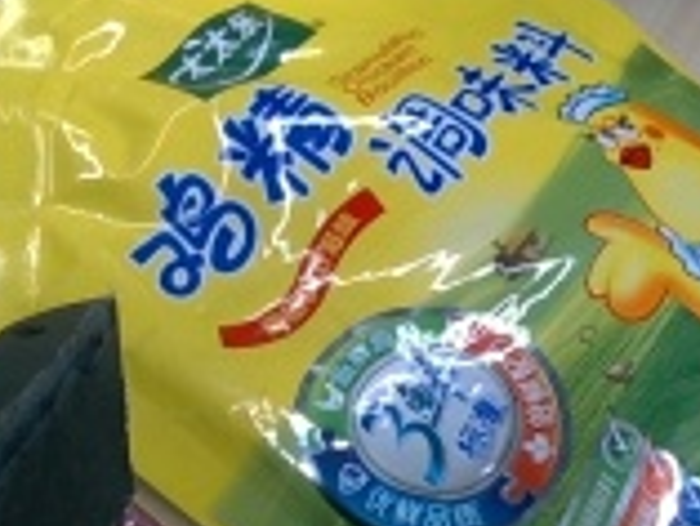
The estimated depth of the spot at pixel 305,363 from the camera is 158 millimetres.
From the lens, the spot at pixel 309,309 is about 164 millimetres away.
Of the spot at pixel 523,430 and the spot at pixel 162,122, the camera is farther from the spot at pixel 162,122.
